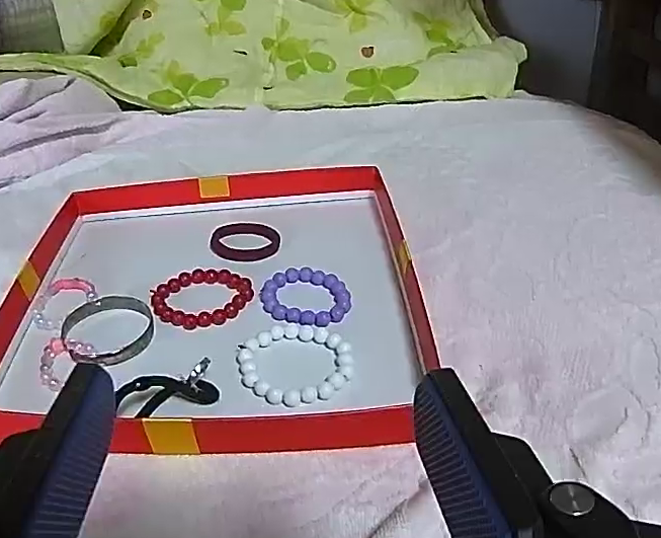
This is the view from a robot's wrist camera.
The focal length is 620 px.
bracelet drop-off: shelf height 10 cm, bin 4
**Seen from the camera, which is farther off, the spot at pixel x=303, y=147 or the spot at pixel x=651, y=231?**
the spot at pixel x=303, y=147

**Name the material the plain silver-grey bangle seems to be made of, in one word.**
Metal

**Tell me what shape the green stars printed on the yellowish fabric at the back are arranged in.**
They're leaf or clover shapes, not stars.

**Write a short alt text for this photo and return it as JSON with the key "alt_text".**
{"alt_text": "Several bracelets laid out in a shallow tray on a pale blanket, seen between two gripper fingers"}

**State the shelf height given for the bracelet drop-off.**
10 cm

